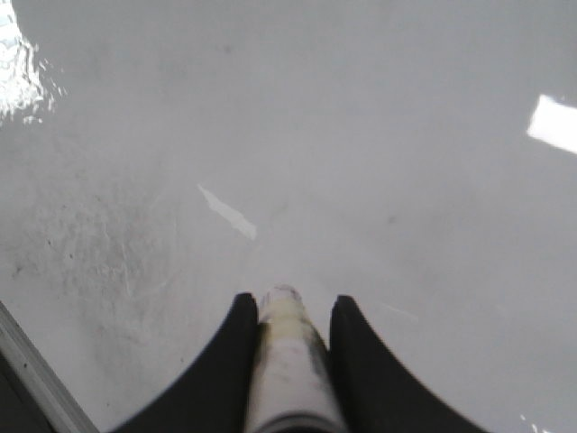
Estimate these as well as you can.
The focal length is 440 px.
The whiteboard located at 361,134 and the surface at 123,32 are 0.210 m apart.
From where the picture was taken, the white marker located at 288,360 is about 0.084 m away.
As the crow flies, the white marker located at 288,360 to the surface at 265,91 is 0.212 m.
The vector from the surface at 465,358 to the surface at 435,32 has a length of 0.163 m.
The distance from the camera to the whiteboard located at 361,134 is 0.239 m.
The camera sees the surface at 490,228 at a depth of 0.203 m.
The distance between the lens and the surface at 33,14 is 0.383 m.
